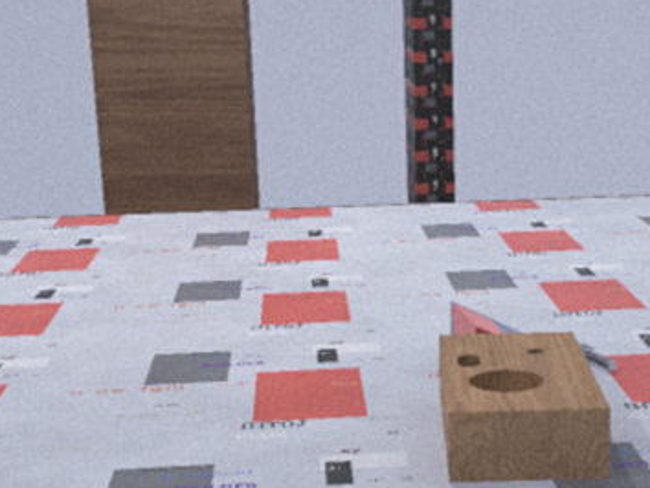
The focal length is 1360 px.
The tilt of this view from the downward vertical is 79 degrees.
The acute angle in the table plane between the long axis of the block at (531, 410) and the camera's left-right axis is 87 degrees.
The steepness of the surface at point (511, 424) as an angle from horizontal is 90 degrees.
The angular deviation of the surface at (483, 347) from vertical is 89 degrees.
